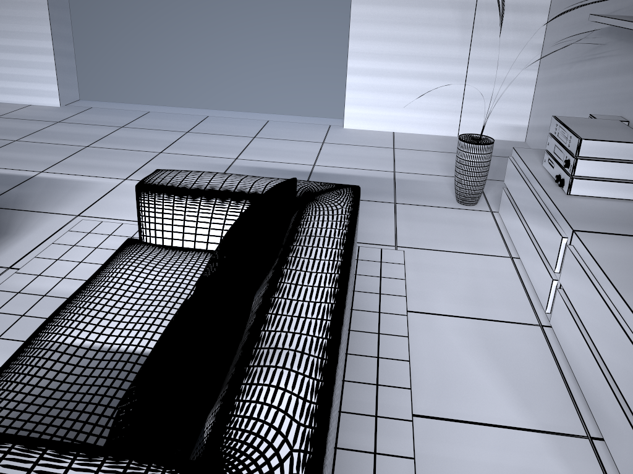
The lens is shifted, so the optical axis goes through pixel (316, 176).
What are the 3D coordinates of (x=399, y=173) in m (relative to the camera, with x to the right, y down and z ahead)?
(0.61, -0.03, 4.03)

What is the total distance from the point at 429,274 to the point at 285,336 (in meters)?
1.52

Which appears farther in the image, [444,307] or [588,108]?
[588,108]

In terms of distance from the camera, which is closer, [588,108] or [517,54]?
[588,108]

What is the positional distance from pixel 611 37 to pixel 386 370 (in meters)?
2.53

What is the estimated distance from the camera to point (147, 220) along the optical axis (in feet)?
7.15

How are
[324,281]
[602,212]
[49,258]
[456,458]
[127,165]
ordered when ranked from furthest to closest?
1. [127,165]
2. [49,258]
3. [602,212]
4. [456,458]
5. [324,281]

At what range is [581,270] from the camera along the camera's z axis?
198 cm

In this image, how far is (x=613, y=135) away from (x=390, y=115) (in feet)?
8.84

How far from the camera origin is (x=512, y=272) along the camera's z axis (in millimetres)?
2719

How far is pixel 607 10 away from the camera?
3380 millimetres

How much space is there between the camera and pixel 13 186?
3.48 metres

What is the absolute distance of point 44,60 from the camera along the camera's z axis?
530 centimetres

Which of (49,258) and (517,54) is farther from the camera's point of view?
(517,54)

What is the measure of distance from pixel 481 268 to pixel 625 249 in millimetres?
818

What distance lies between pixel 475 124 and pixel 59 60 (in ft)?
13.3

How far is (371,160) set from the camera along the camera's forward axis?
14.1ft

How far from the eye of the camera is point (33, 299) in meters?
2.32

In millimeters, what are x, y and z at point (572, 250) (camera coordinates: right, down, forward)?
(980, 286, 2090)

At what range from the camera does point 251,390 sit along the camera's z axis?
111cm

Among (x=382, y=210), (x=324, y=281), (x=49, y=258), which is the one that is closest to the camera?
(x=324, y=281)

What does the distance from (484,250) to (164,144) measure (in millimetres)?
2696

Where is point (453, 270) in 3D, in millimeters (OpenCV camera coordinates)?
(683, 467, 2717)
